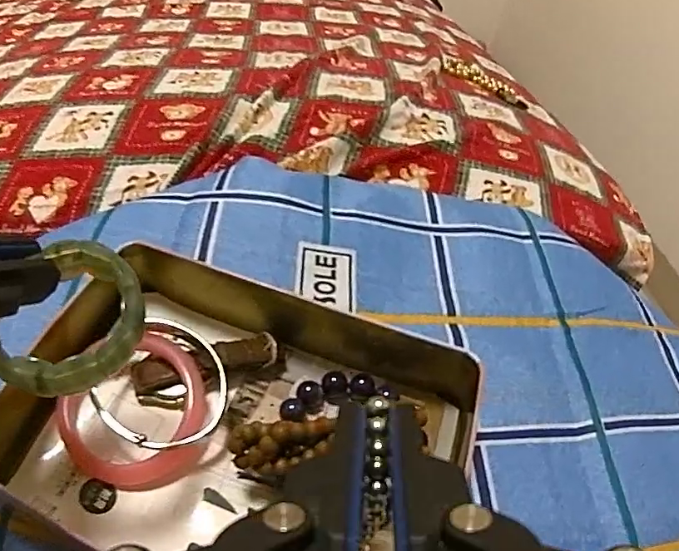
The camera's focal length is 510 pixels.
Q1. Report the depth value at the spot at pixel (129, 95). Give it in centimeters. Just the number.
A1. 40.8

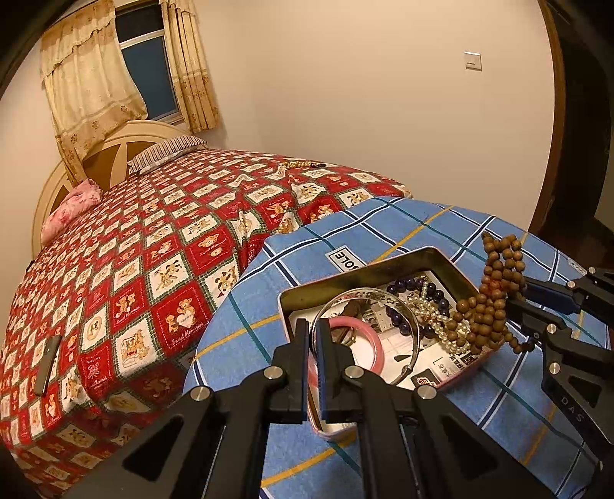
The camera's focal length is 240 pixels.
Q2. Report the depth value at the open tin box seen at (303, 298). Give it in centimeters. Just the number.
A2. 24.6

